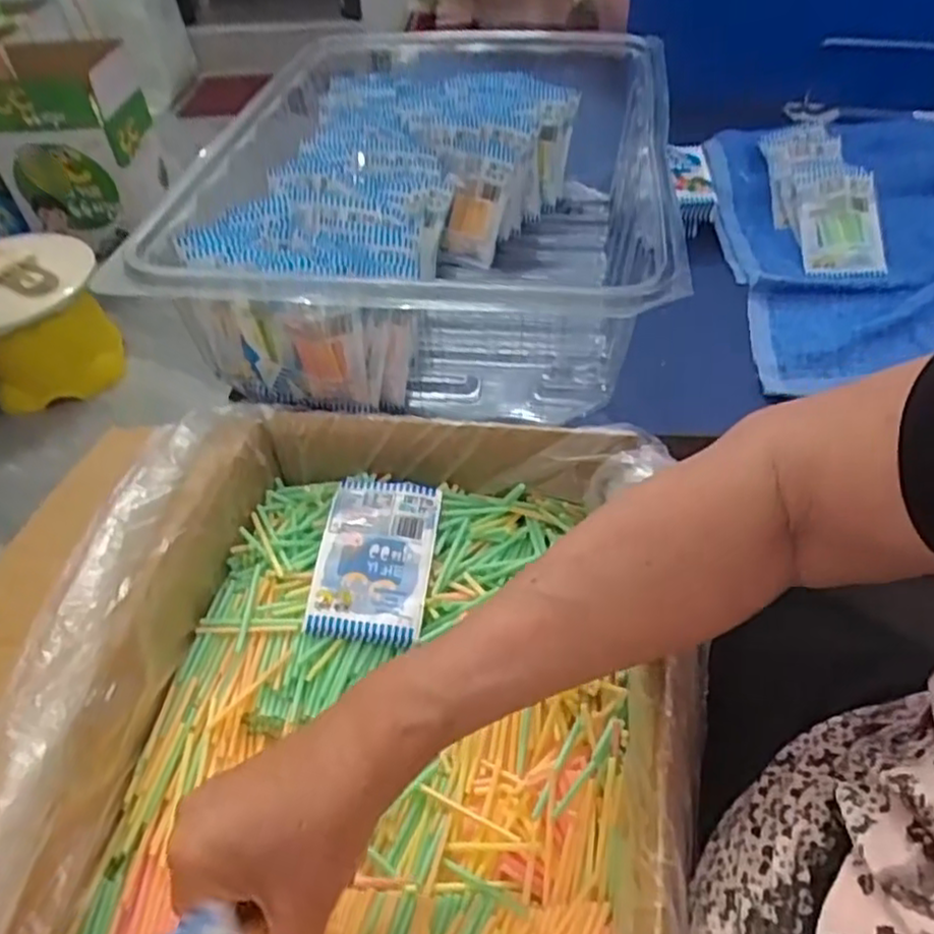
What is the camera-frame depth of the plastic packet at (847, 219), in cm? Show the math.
Edges: (841, 163), (841, 276)
Actual size parallel to the image plane ≈ 9.7 cm
Apparent size = 276 − 163 = 113 px
Focal length ≈ 730 px
Distance from the camera = focal length × actual size / apparent size = 730 × 9.7 / 113 = 62.7 cm
